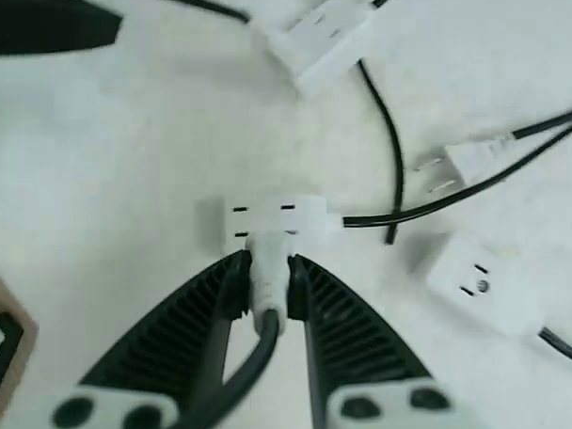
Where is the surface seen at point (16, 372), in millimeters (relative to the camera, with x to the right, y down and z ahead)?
(-120, 70, 190)

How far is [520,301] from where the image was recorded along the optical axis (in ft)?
0.610

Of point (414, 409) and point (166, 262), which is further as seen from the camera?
point (166, 262)

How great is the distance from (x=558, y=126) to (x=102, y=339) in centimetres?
25.4

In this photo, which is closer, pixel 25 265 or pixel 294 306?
pixel 294 306

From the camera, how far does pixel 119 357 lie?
0.286ft

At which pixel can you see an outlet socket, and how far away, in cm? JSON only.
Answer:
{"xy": [278, 215], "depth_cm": 19.9}

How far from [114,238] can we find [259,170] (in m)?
0.078

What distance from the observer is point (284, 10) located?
0.239 meters

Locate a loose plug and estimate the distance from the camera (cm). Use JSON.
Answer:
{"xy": [470, 158], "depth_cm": 21.2}

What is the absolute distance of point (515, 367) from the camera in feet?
0.657

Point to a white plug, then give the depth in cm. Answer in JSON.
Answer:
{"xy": [268, 288], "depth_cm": 12.0}

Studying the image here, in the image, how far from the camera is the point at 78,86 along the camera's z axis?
224mm

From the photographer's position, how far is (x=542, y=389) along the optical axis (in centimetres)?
19.9

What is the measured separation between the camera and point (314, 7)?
239 millimetres

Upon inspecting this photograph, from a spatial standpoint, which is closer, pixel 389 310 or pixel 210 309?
pixel 210 309

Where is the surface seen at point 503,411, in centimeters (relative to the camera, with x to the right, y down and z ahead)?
(10.1, 9.1, 19.6)

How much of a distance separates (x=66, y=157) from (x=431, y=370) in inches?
8.11

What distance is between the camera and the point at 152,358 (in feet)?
0.291

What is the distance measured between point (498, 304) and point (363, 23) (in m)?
0.145
